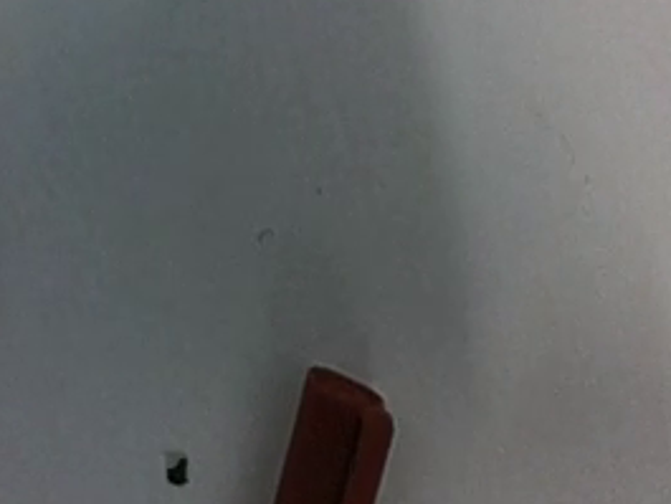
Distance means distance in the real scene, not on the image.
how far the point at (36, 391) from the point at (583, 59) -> 4 inches
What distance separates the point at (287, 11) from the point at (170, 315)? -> 2 inches
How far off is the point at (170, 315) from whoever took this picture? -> 5 inches
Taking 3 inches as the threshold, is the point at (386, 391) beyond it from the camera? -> Yes
